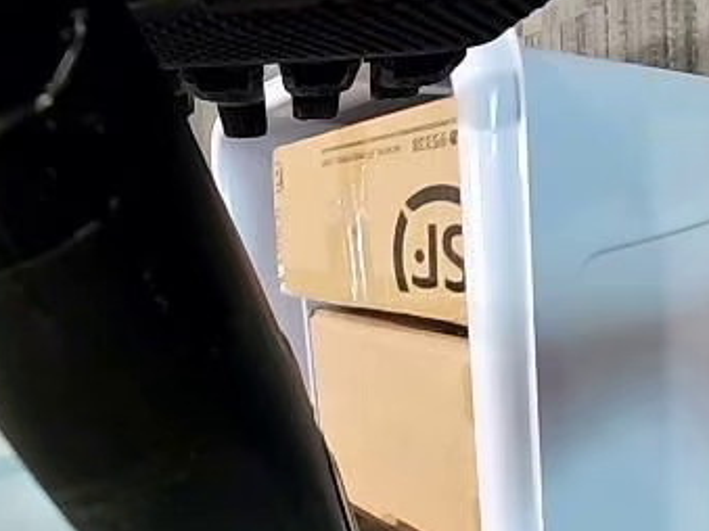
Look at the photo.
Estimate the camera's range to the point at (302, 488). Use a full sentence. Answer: Looking through the camera, the point at (302, 488) is about 8.2 cm away.
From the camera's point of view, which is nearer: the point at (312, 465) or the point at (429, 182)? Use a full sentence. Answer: Checking the point at (312, 465) against the point at (429, 182), the one with less depth is the point at (312, 465).
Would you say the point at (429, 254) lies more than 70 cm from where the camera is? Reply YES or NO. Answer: NO
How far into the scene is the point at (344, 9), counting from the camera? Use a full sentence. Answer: From the viewpoint of this photo, the point at (344, 9) is 7.2 cm away.
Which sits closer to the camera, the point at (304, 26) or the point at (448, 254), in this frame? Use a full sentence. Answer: Weighing the point at (304, 26) against the point at (448, 254) for camera distance, the nearer is the point at (304, 26).
